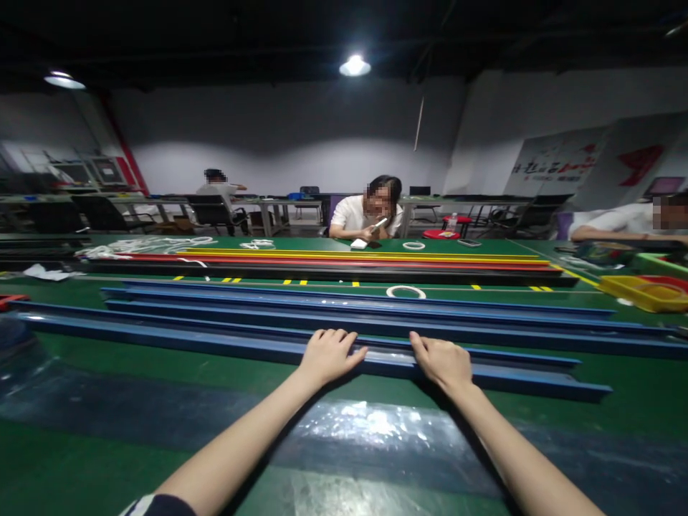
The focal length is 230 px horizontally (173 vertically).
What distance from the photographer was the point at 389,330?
19.75 inches

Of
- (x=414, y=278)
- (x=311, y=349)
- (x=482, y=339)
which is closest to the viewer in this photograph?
(x=311, y=349)

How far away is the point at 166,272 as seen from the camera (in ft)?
2.63

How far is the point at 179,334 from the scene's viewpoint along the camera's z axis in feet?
1.42

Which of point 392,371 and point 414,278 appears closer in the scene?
point 392,371

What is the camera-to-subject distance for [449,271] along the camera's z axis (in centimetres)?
80.6

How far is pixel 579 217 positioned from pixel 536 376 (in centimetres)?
194.3

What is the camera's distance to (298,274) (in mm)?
789

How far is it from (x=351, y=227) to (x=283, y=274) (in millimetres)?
804

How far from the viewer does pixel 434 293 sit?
0.70 m

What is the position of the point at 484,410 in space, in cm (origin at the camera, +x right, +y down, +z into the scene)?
(17.6, 25.4, 29.0)

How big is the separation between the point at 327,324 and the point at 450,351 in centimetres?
26.3

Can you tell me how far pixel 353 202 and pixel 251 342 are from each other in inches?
48.15

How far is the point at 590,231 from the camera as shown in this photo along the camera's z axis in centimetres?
128.8

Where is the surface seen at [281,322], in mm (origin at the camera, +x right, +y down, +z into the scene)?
(-148, 202, 529)

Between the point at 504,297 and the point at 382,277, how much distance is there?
0.36 m

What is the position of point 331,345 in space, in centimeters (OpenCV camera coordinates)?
(-2.1, 19.6, 37.9)

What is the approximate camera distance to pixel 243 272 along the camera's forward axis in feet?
2.62

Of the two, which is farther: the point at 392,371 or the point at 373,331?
the point at 373,331

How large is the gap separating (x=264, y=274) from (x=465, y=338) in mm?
633

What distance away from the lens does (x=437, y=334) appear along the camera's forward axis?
474mm

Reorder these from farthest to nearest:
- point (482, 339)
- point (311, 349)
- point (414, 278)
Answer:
point (414, 278), point (482, 339), point (311, 349)
